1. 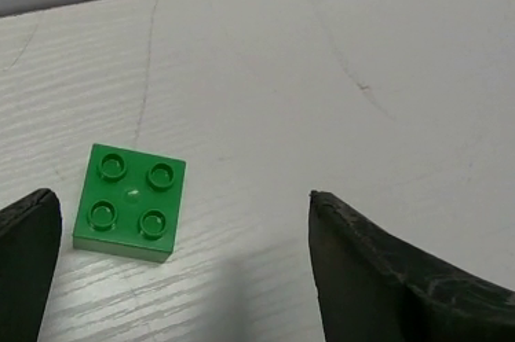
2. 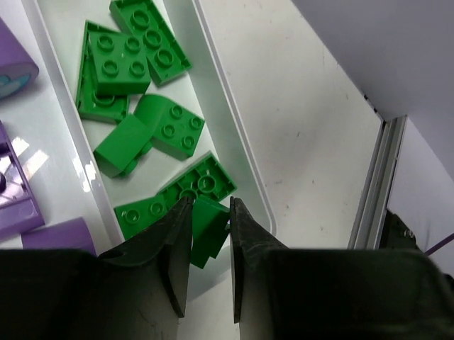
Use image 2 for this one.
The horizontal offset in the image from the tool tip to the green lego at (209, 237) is 0.001 meters left.
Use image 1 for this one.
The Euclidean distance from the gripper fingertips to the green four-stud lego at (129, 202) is 0.029 meters.
